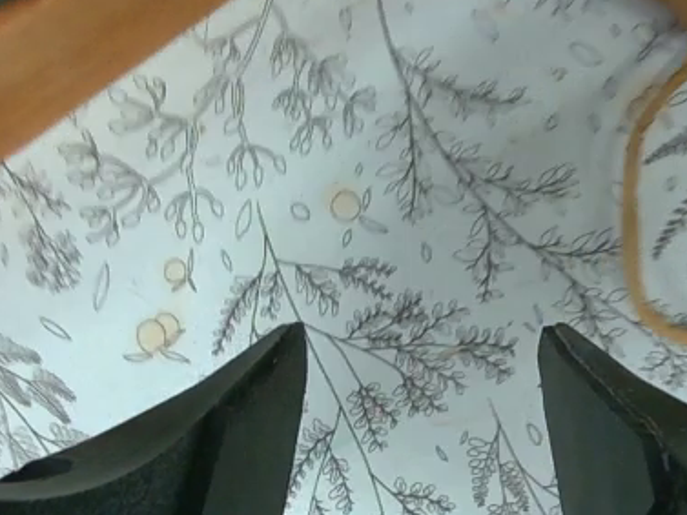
Q: How much distance separates the camera from the spot at [336, 268]? (Unit: cm) A rough figure will do. Answer in a sentence.
A: The z-distance from the camera to the spot at [336, 268] is 21 centimeters.
Q: Distance from camera to the spot at [507, 472] minus distance to the spot at [252, 483]: what is it? (Unit: cm) A rough figure will do. Answer in a sentence.
A: The difference in camera distance, the spot at [507, 472] minus the spot at [252, 483], is 9 centimeters.
Q: please estimate depth for the spot at [562, 319]
(Unit: cm) A rough figure will do. Tell me briefly.
A: The spot at [562, 319] sits 20 centimeters from the camera.
Q: What is the depth value of the spot at [481, 463]? (Unit: cm) A rough figure will do. Answer in a sentence.
A: The z-distance from the camera to the spot at [481, 463] is 20 centimeters.
Q: what is distance between the spot at [562, 319] and the spot at [336, 268]
(Unit: cm) A rough figure will do. Answer in a sentence.
A: The vector from the spot at [562, 319] to the spot at [336, 268] has a length of 7 centimeters.
Q: Depth estimate for the spot at [314, 242], please. (Unit: cm) A rough figure will do. Answer in a sentence.
A: The camera is separated from the spot at [314, 242] by 22 centimeters.
Q: Find the distance between the spot at [115, 19] and the camera. (Unit: cm) A rough figure will do. Tell me briefly.
A: The spot at [115, 19] is at a depth of 20 centimeters.
